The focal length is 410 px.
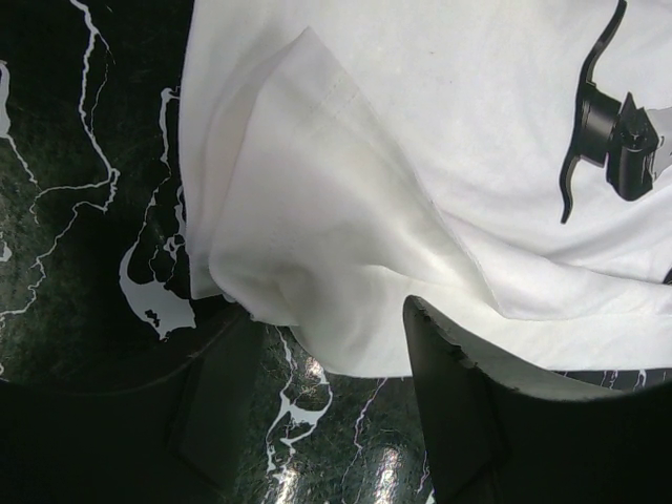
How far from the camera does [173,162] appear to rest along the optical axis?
12.8 cm

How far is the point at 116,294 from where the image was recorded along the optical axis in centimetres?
12.8

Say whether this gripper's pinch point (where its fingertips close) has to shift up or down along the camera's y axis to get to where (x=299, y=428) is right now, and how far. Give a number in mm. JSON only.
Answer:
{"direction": "down", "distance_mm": 55}

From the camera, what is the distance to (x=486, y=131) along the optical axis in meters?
0.19

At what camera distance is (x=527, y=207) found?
21.6 cm

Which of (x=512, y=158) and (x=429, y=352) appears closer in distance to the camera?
(x=429, y=352)

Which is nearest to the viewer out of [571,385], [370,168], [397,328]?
[571,385]

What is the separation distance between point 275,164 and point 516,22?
135 millimetres

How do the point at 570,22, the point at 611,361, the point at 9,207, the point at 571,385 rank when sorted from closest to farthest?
the point at 571,385 → the point at 9,207 → the point at 570,22 → the point at 611,361

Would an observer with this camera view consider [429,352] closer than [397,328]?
Yes

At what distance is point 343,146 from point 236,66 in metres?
0.04

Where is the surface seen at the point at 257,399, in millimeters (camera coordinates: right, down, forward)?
(-32, 57, 162)

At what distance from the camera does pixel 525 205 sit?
21.5 cm

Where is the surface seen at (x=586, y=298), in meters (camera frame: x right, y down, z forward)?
(0.153, 0.026, 0.249)

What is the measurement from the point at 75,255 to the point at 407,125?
0.13 metres

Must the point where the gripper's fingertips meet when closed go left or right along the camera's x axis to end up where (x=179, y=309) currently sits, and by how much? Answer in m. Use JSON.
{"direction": "left", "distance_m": 0.052}

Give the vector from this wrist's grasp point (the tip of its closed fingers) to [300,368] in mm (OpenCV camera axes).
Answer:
(-13, 27, 20)

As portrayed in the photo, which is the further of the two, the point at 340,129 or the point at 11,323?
the point at 340,129

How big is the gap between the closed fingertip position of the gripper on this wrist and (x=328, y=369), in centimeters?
4.0

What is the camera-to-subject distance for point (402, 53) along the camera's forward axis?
161 millimetres

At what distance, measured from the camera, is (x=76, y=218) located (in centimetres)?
11.8

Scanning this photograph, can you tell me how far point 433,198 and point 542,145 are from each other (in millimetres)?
79

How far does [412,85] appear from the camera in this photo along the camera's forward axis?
0.17m

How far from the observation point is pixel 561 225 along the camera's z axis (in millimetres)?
234

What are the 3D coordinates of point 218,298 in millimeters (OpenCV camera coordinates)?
(-42, 15, 146)

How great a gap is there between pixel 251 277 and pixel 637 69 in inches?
10.29

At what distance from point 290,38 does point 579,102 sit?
0.17 meters
